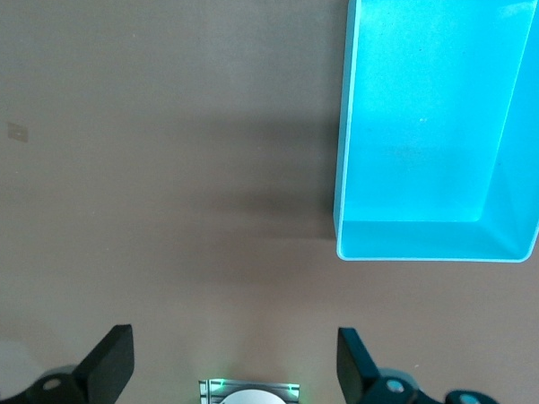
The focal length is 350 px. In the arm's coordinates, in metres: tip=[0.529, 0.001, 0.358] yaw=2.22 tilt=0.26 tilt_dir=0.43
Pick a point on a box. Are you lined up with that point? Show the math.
Box: pixel (344, 128)
Where the gripper would land: (264, 162)
Gap right in the image ~ 0.094 m
Gap up in the image ~ 0.058 m
Image right, in the arm's axes = (cos(yaw), sin(yaw)) = (cos(2.22), sin(2.22)) = (-0.605, 0.797)
Image up, in the arm's axes = (-sin(yaw), cos(yaw)) = (-0.797, -0.605)
Move = gap right * image right + gap up * image up = 0.094 * (-0.605, 0.797) + 0.058 * (-0.797, -0.605) = (-0.103, 0.040) m
Goal = tip + move = (0.529, 0.001) + (-0.103, 0.040) = (0.426, 0.041) m
Distance to move = sqrt((-0.103)**2 + 0.040**2) = 0.110 m
Lined up (within 0.02 m)? 0.110 >= 0.02, so no
